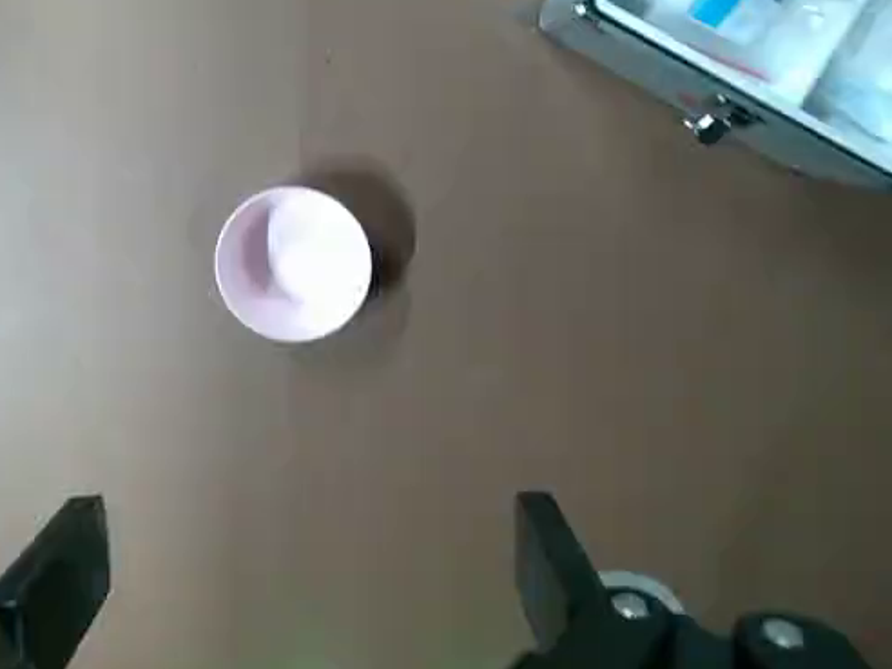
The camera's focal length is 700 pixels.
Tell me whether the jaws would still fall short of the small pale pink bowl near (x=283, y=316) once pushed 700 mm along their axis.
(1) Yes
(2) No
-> (2)
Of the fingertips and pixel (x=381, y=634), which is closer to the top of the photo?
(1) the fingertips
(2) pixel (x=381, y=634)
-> (1)
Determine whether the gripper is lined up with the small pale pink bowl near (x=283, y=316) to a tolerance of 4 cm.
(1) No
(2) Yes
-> (1)
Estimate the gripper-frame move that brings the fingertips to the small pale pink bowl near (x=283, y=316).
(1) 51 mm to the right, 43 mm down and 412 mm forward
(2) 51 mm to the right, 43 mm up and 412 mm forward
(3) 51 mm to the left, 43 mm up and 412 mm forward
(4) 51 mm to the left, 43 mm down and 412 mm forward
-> (4)
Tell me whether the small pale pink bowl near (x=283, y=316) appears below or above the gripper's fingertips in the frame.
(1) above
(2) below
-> (1)
